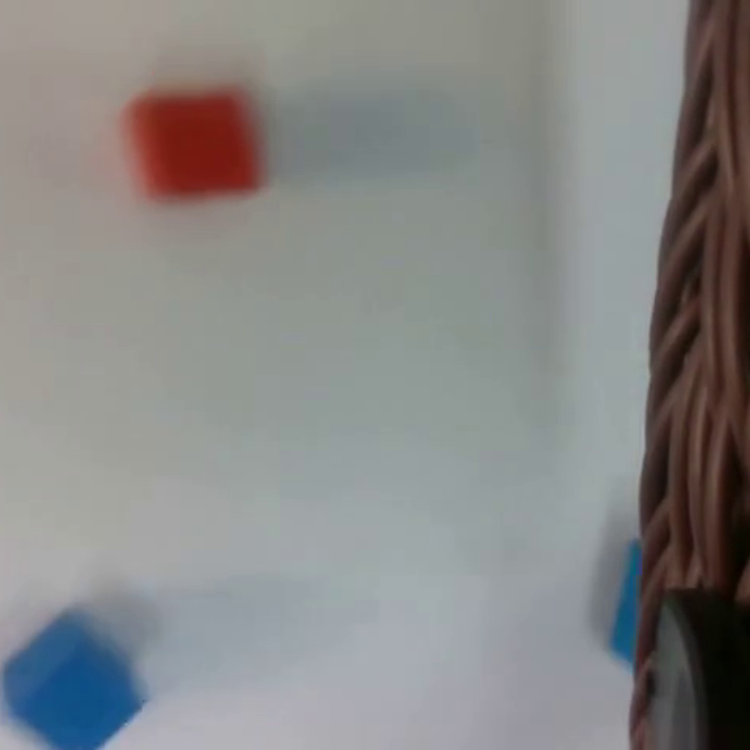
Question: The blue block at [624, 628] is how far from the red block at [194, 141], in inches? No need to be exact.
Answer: 10in

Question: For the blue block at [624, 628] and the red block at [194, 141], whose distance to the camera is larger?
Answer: the blue block

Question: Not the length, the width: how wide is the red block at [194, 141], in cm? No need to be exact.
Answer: 3cm

